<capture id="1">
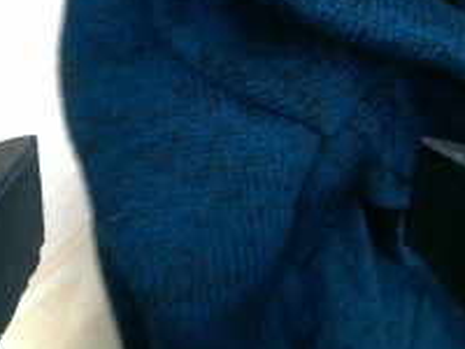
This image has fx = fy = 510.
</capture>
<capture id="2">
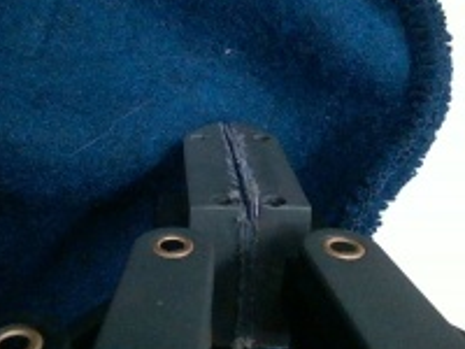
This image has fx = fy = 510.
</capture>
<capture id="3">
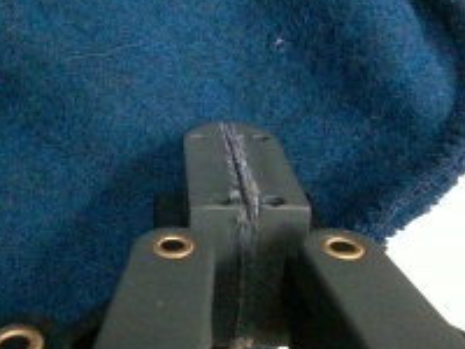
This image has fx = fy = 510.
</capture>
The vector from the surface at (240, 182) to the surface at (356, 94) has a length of 2 inches.
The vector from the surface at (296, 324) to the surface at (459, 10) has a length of 4 inches.
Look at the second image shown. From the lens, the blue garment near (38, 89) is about 4 inches away.
